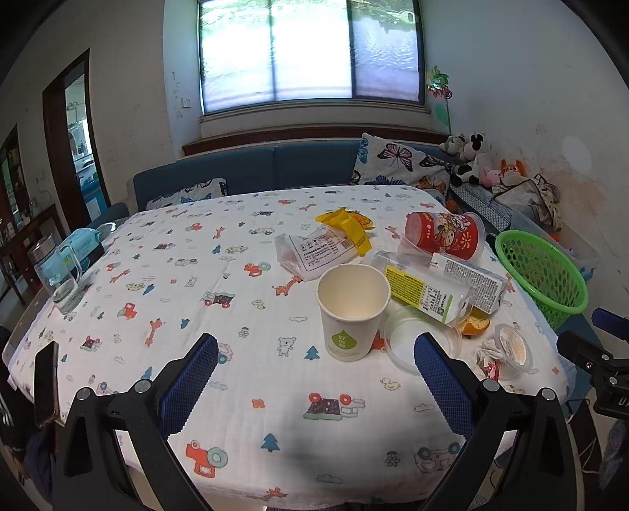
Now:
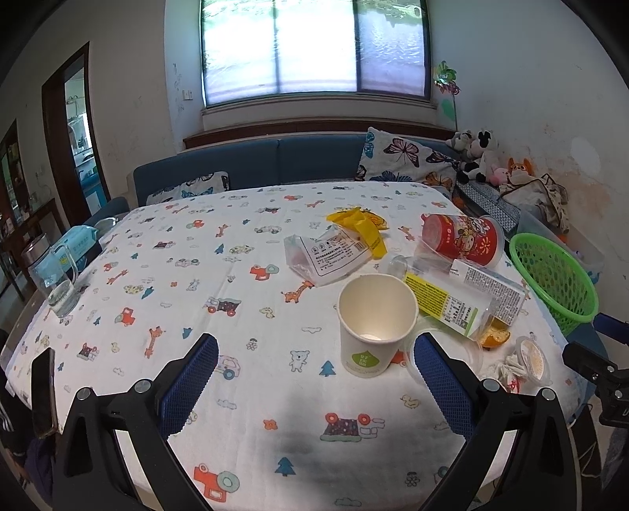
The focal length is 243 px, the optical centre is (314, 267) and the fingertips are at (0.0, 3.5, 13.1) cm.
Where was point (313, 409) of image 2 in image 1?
[297, 390]
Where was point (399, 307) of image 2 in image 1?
[373, 292]
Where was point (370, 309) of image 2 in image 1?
[347, 294]
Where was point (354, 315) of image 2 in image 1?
[332, 299]
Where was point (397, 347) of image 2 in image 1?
[374, 331]
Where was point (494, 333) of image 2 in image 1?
[474, 322]
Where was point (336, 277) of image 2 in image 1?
[323, 272]
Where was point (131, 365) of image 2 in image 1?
[132, 354]
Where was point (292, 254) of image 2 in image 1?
[282, 252]
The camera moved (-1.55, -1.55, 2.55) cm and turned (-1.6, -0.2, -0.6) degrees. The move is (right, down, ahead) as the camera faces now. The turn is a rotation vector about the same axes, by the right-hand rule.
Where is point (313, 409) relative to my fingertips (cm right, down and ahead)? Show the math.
Same point in image 1: (297, 390)
Lens distortion: too large to triangulate
Depth: about 19.4 cm
Right of the camera: about -0.1 cm
Down from the camera: about 12.9 cm
Offset = (right, down, depth) - fingertips = (-0.1, 12.9, 19.4) - (0.0, 3.5, 13.1) = (-0.1, 9.4, 6.3) cm
Is that point where the fingertips would close? no
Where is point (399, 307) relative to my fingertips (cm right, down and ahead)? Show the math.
Same point in image 1: (373, 292)
Lens distortion: too large to triangulate
Depth: about 20.7 cm
Right of the camera: about 7.7 cm
Down from the camera: about 3.5 cm
Offset = (right, down, depth) - fingertips = (7.7, 3.5, 20.7) - (0.0, 3.5, 13.1) = (7.7, 0.0, 7.6) cm
Is that point where the fingertips would close? no
